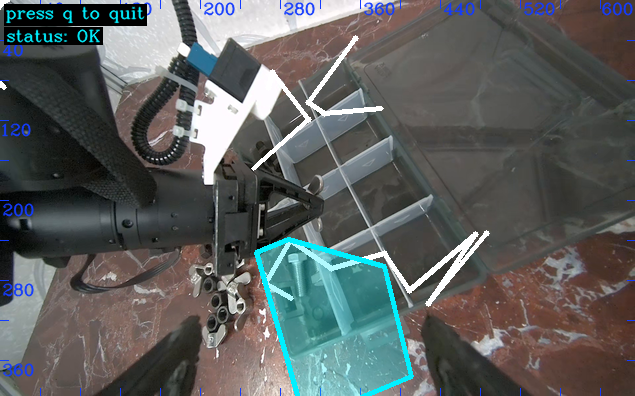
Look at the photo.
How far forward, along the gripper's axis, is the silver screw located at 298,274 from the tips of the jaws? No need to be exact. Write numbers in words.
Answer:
fifteen centimetres
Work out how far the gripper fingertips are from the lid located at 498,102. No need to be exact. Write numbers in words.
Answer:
thirty-two centimetres
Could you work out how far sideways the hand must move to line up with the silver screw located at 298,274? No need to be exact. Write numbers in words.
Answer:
left one centimetre
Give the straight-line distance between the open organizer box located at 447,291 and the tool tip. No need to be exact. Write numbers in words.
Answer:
sixteen centimetres
